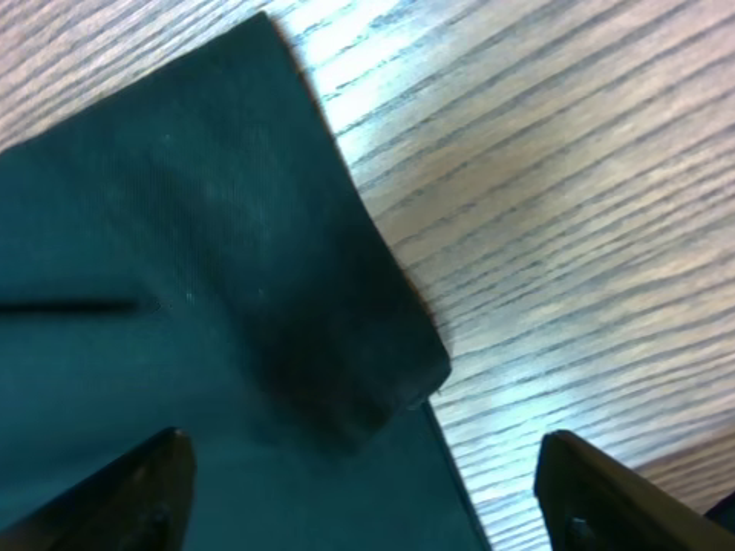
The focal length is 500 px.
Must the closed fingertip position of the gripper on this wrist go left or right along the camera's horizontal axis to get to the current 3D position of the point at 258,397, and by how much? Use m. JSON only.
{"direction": "left", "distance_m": 0.041}

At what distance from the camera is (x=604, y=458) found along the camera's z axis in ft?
0.26

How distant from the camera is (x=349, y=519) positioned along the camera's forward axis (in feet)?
0.69

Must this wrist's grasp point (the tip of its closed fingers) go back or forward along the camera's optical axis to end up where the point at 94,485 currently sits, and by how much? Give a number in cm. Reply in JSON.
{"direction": "back", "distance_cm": 2.7}

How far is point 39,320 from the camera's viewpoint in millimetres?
188

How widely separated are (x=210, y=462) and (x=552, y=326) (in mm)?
145

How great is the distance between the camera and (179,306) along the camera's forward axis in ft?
0.60

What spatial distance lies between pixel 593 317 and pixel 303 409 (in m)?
0.11

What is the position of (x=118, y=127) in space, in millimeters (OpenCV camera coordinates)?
(-84, -50, 165)

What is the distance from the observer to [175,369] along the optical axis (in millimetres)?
190

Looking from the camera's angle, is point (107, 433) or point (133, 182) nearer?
point (133, 182)

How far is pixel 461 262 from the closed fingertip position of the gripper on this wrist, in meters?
0.10

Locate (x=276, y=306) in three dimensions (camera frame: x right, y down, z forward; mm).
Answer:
(-33, 11, 182)

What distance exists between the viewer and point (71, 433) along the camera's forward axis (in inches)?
7.92

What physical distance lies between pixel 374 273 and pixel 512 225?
0.164 ft

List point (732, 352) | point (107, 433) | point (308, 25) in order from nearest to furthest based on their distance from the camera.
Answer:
point (308, 25), point (732, 352), point (107, 433)

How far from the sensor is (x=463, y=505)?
0.20 meters

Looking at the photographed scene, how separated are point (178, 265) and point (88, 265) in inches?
1.35

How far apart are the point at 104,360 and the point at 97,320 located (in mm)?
16

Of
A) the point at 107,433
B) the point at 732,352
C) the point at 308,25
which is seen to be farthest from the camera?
the point at 107,433

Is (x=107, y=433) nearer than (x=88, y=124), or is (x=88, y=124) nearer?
(x=88, y=124)

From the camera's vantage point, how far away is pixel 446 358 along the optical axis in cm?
18.5

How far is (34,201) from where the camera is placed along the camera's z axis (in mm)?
174

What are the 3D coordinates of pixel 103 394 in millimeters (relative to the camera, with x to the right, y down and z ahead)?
(-104, 47, 194)

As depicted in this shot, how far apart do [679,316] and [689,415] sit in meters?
0.04

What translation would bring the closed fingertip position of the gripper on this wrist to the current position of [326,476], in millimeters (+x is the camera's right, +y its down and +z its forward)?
(-16, 48, 108)
